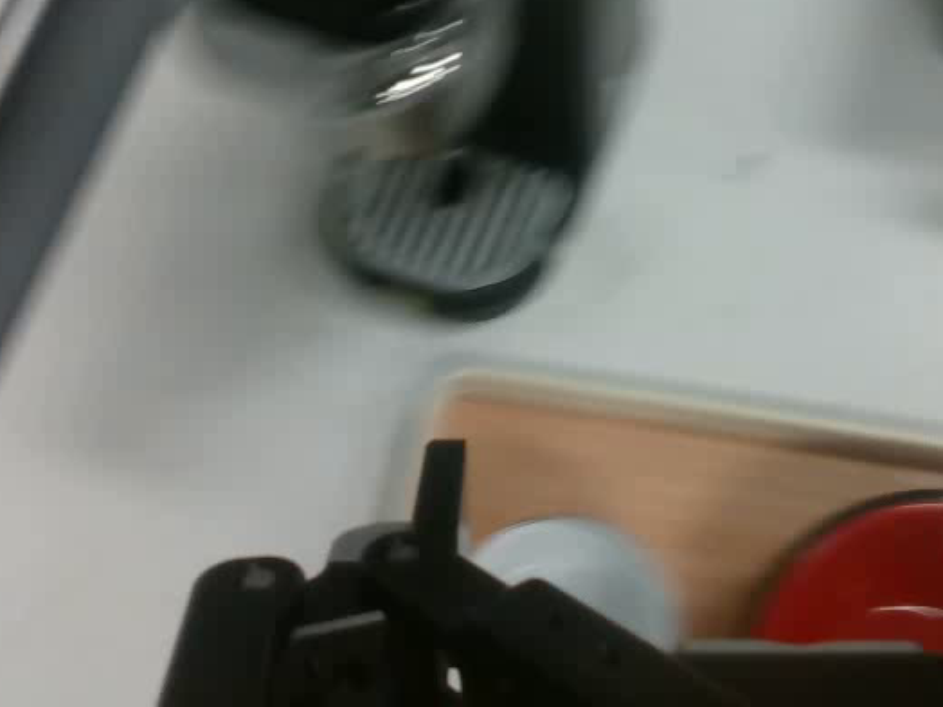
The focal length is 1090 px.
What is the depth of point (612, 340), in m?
0.512
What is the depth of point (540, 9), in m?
0.421
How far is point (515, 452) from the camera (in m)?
0.493
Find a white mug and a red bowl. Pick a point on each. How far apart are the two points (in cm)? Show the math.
White mug: pixel (565, 571), depth ~ 45.4 cm
Red bowl: pixel (880, 590), depth ~ 45.0 cm
Gap across the image ~ 12.9 cm
Depth gap = 45.4 - 45.0 = 0.4 cm
Distance = sqrt(gap across the image**2 + depth gap**2) = sqrt(12.9**2 + 0.4**2) = 12.9 cm
